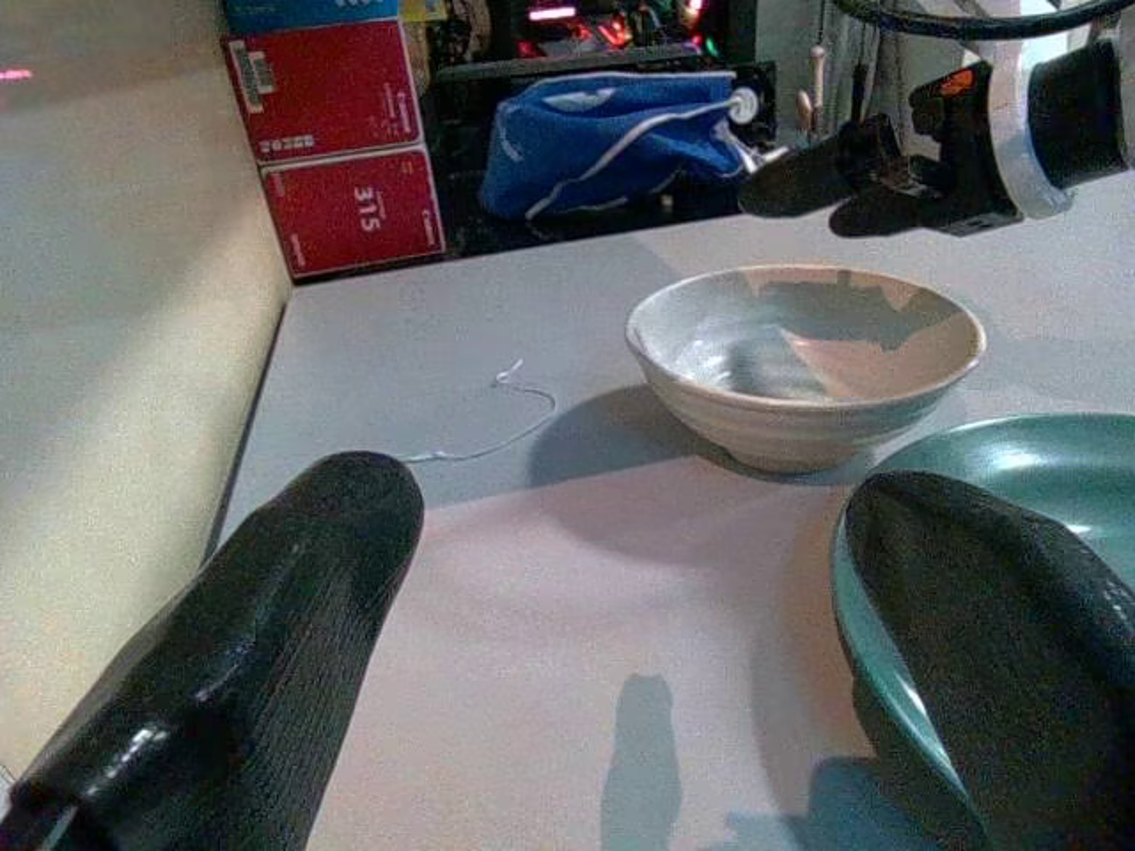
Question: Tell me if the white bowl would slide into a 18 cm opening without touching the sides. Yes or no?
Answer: yes

